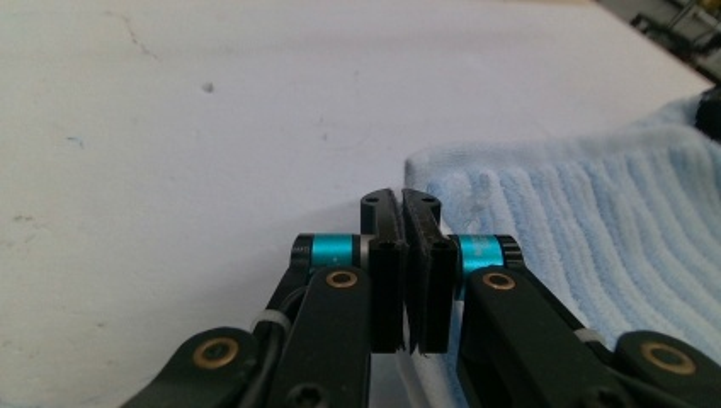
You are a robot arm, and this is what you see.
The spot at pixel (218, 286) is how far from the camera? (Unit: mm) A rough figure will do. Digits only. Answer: 116
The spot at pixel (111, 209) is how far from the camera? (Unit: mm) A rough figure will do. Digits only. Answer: 121
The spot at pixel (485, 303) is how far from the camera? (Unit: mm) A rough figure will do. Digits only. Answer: 66
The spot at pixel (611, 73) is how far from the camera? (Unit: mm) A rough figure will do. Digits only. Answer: 344
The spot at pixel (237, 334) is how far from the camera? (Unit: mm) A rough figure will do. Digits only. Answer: 60
